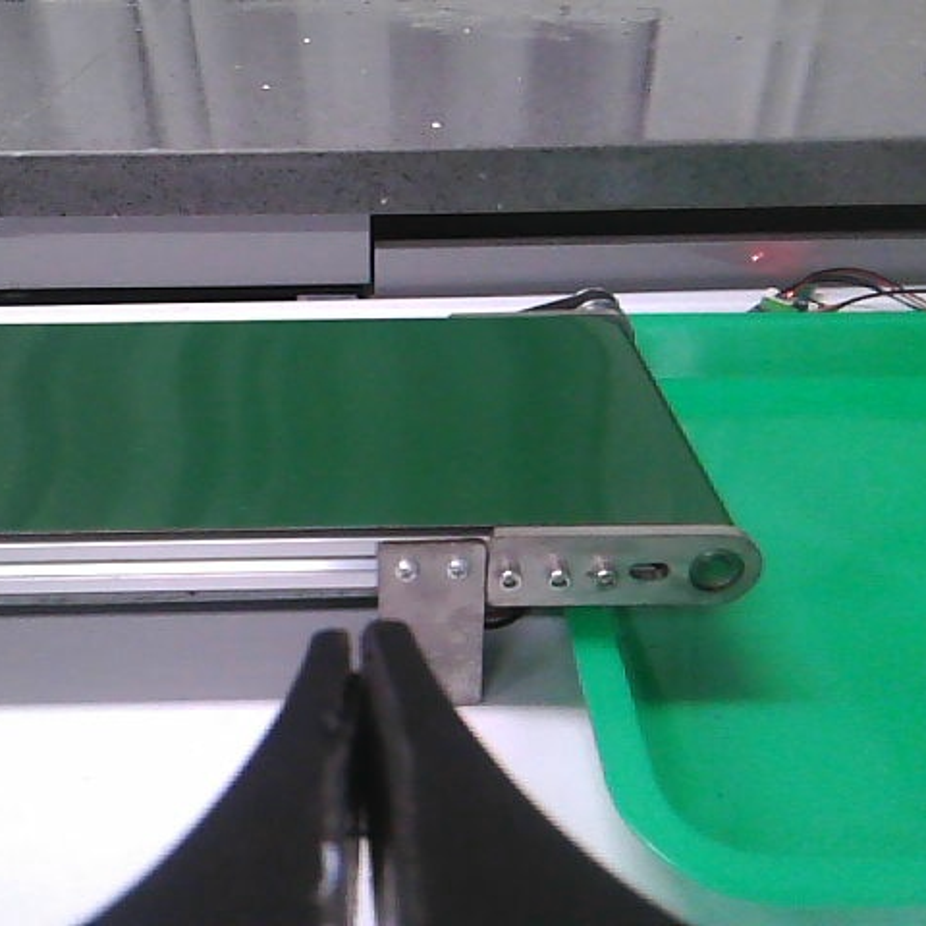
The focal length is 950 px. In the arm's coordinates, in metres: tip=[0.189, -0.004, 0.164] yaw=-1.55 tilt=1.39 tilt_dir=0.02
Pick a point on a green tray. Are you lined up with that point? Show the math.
Green tray: at (822, 579)
Going straight down, the gripper lands: below the picture
Gap right in the picture ≈ 0.175 m
Gap up in the picture ≈ 0.206 m
Picture right, in the arm's axes = (cos(yaw), sin(yaw)) = (cos(-1.55), sin(-1.55)) = (0.021, -1.000)
Picture up, in the arm's axes = (-sin(yaw), cos(yaw)) = (1.000, 0.021)
Move = gap right × picture right + gap up × picture up = 0.175 × (0.021, -1.000) + 0.206 × (1.000, 0.021) = (0.210, -0.171) m
Target = tip + move = (0.189, -0.004) + (0.210, -0.171) = (0.399, -0.175) m
Distance to move = √(0.210² + (-0.171)²) = 0.271 m
Lined up (within 0.02 m)? 0.271 ≥ 0.02, so no
